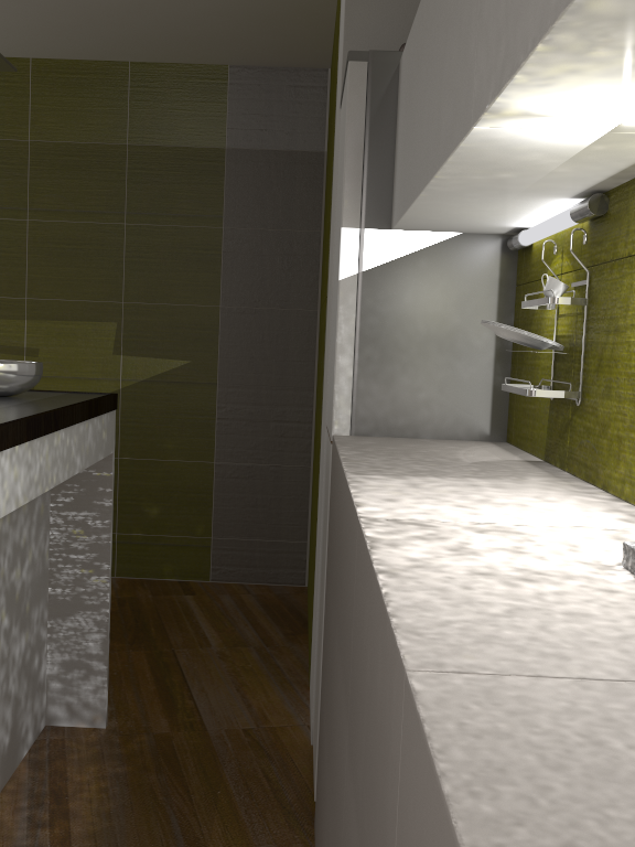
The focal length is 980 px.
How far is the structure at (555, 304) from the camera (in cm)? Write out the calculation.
Edge pixels: (576, 225), (547, 399)
Real size ≈ 36.3 cm
Size in pixels = √((576 - 547)² + (399 - 225)²) = 176 px
Depth = focal length · real size / size in pixels = 980 · 36.3 / 176 = 202.1 cm
